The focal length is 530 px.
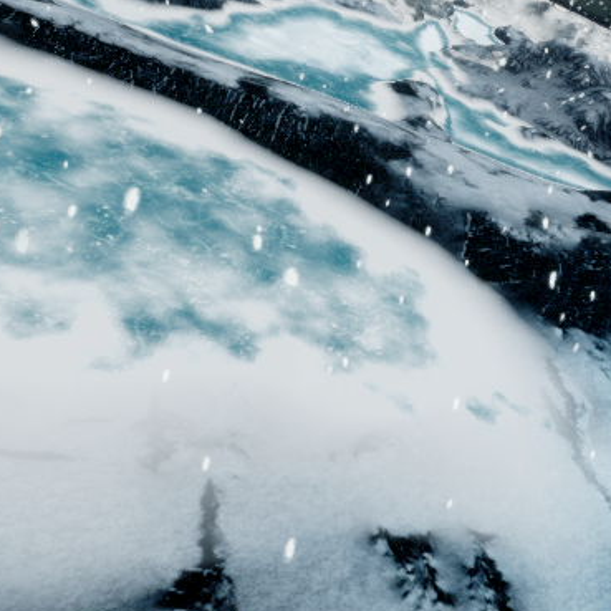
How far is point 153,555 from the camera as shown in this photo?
10.5 ft

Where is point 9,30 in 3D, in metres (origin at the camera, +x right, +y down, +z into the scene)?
(-3.60, -3.36, 7.78)

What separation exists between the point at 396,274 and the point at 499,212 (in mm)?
2163

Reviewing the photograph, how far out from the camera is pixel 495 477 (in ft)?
14.2

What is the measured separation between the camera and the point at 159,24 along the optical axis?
10.2m

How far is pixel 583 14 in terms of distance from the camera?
26.1m

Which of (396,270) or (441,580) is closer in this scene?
(441,580)

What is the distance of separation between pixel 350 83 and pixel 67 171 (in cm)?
665

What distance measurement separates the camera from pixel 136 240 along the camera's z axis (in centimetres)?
585

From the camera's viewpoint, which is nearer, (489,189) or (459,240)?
(459,240)

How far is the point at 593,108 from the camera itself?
502 inches

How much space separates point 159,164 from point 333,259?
2393mm

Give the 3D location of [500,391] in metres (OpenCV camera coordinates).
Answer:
(2.06, 0.91, 5.26)

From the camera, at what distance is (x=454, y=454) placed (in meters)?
4.43

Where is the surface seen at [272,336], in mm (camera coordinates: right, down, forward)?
(-284, 324, 5160)

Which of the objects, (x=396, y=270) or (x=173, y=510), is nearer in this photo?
(x=173, y=510)

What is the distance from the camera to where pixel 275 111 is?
7.88 m

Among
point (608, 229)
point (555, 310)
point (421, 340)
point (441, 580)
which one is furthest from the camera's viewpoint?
point (608, 229)

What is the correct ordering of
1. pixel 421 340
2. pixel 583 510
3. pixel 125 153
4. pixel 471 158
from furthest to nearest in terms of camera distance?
pixel 471 158
pixel 125 153
pixel 421 340
pixel 583 510

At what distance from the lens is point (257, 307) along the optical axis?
547cm

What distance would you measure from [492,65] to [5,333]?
13856 millimetres

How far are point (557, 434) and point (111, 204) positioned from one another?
523 cm

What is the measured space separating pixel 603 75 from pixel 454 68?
3.89m
